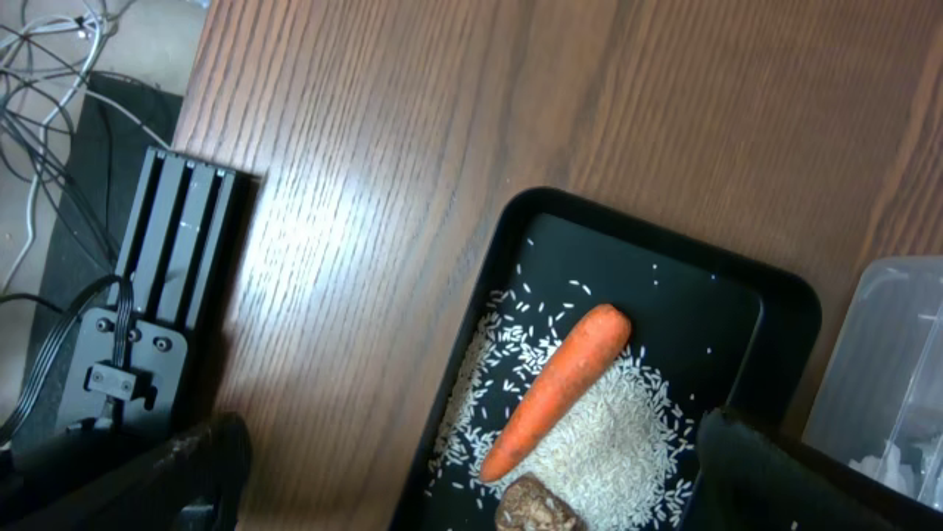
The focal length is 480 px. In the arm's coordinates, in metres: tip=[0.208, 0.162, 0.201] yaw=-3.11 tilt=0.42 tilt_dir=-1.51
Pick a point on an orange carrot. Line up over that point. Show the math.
Orange carrot: pixel (557, 390)
Going straight down, the gripper lands at: (477, 310)
Offset right in the image ~ 0.049 m
Offset up in the image ~ -0.046 m
Image right, in the arm's axes = (cos(yaw), sin(yaw)) = (cos(-3.11), sin(-3.11)) = (-1.000, -0.032)
Image up, in the arm's axes = (-sin(yaw), cos(yaw)) = (0.032, -1.000)
Move = offset right * image right + offset up * image up = 0.049 * (-1.000, -0.032) + (-0.046) * (0.032, -1.000) = (-0.050, 0.044) m
New position = tip + move = (0.208, 0.162) + (-0.050, 0.044) = (0.158, 0.206) m
Length of the move = sqrt((-0.050)**2 + 0.044**2) = 0.067 m
Already lined up (within 0.02 m)? 0.067 >= 0.02, so no
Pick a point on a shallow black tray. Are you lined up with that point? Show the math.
Shallow black tray: pixel (766, 301)
Going straight down, the gripper lands at: (477, 310)
Offset right in the image ~ 0.179 m
Offset up in the image ~ 0.007 m
Image right, in the arm's axes = (cos(yaw), sin(yaw)) = (cos(-3.11), sin(-3.11)) = (-1.000, -0.032)
Image up, in the arm's axes = (-sin(yaw), cos(yaw)) = (0.032, -1.000)
Move = offset right * image right + offset up * image up = 0.179 * (-1.000, -0.032) + 0.007 * (0.032, -1.000) = (-0.179, -0.013) m
New position = tip + move = (0.208, 0.162) + (-0.179, -0.013) = (0.029, 0.149) m
Length of the move = sqrt((-0.179)**2 + (-0.013)**2) = 0.179 m
Lined up (within 0.02 m)? 0.179 >= 0.02, so no
